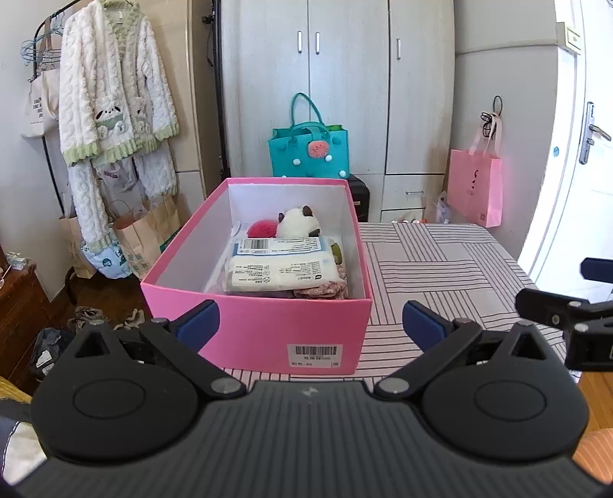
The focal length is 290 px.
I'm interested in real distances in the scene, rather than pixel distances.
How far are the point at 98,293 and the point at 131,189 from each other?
61.2cm

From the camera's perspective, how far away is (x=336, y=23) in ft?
3.090

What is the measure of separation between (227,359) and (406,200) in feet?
4.277

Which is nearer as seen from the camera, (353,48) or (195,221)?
(195,221)

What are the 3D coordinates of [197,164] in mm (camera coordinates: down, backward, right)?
(-344, -1279, -533)

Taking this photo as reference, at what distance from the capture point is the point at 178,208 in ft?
4.530

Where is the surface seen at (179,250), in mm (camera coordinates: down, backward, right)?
(17, -300, -146)

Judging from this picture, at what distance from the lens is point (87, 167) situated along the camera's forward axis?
28.79 inches

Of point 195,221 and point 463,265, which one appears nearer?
point 195,221

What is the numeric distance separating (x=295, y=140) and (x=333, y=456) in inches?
40.61

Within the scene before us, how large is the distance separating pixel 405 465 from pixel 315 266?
0.304 m

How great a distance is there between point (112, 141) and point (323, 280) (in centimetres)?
91.2

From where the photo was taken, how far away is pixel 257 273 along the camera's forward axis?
33.0 cm

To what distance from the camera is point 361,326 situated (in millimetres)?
226

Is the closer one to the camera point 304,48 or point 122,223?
point 304,48

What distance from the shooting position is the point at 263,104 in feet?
3.555

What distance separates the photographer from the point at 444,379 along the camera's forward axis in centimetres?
5.5

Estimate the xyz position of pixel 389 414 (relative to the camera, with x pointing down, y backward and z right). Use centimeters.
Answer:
(3.5, -4.6, 1.6)

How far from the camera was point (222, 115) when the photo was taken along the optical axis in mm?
1104

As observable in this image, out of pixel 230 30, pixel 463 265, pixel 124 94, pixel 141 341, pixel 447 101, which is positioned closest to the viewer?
pixel 141 341

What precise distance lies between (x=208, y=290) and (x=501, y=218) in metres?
1.032

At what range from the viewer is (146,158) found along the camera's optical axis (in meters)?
1.112

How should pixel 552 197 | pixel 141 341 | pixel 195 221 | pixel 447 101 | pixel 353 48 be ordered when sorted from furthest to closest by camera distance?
1. pixel 447 101
2. pixel 353 48
3. pixel 552 197
4. pixel 195 221
5. pixel 141 341
